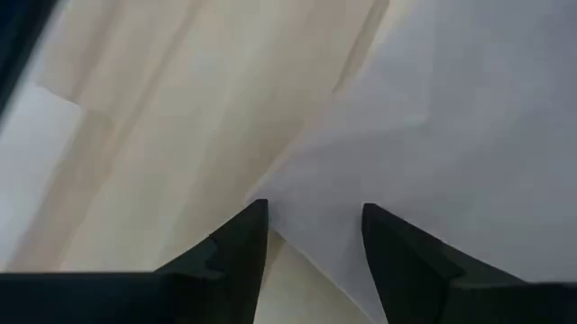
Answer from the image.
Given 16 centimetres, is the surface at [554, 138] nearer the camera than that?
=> yes
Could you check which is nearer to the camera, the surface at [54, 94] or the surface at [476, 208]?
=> the surface at [476, 208]
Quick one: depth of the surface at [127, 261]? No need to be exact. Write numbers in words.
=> twelve centimetres
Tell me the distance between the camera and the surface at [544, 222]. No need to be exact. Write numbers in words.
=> eleven centimetres
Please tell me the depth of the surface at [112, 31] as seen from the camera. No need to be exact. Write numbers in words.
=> thirteen centimetres
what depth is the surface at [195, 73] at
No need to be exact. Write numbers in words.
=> thirteen centimetres
